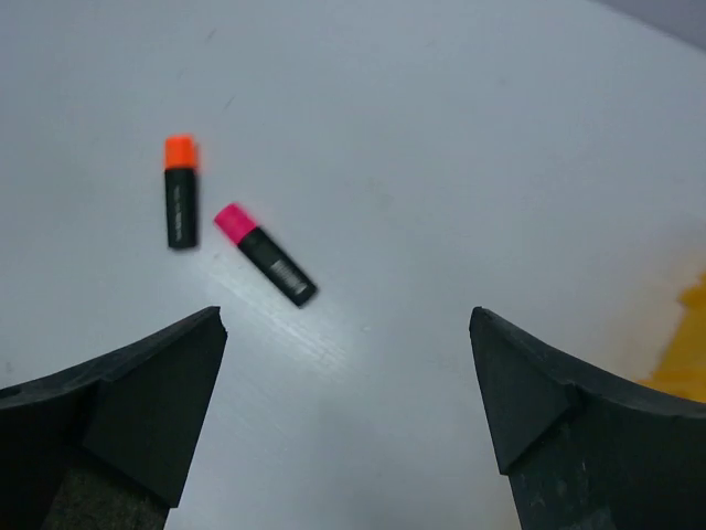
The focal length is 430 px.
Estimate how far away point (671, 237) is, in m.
0.36
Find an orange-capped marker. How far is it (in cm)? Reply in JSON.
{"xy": [180, 148], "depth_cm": 38.0}
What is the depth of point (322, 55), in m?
0.43
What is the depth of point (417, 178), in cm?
38.4
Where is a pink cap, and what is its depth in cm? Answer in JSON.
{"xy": [232, 220], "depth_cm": 35.9}
